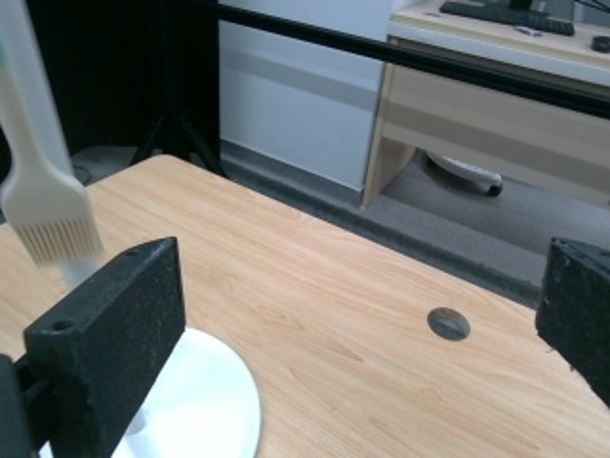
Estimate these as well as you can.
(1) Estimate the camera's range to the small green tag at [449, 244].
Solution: I can't spot any small green tag.
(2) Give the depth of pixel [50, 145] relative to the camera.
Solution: About 18.4 cm.
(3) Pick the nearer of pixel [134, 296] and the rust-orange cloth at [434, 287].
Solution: I'd need a view that shows the rust-orange cloth, and this one doesn't.
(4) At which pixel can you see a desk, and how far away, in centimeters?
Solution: [515, 124], 125.7 cm
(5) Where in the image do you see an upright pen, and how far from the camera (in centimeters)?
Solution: I'd need a view that shows the upright pen, and this one doesn't.
